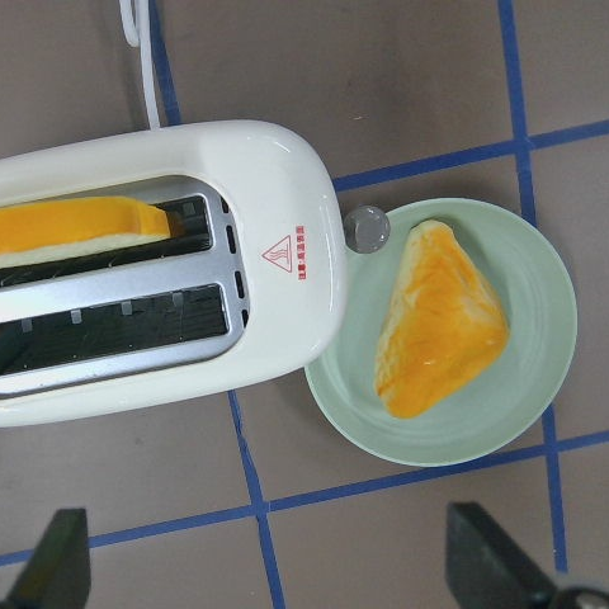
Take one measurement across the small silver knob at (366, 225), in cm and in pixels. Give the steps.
Actual size: about 2.3 cm
Edges: (366, 207), (366, 253)
Size in the image = 253 - 207 = 46 px
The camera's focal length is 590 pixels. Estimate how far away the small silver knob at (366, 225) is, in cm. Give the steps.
Distance = focal length * actual size / size in the image = 590 * 2.3 / 46 = 29.5 cm
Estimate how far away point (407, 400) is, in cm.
42.2
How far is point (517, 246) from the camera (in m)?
0.421
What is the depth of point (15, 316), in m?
0.282
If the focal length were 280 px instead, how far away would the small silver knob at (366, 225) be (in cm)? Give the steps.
Distance = focal length * actual size / size in the image = 280 * 2.3 / 46 = 14.0 cm
